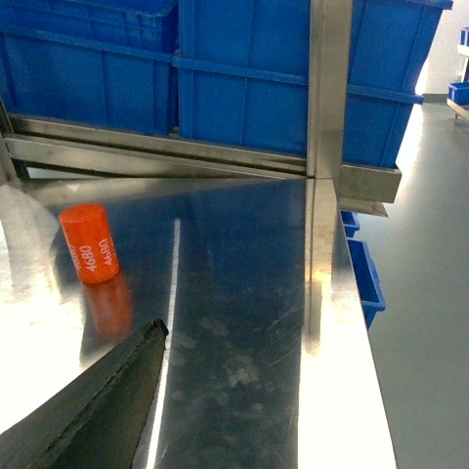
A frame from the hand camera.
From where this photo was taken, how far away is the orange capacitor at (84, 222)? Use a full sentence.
The distance from the camera to the orange capacitor at (84, 222) comes out to 41.8 cm.
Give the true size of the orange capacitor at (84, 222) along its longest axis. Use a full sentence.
The longest side of the orange capacitor at (84, 222) is approximately 9.1 cm.
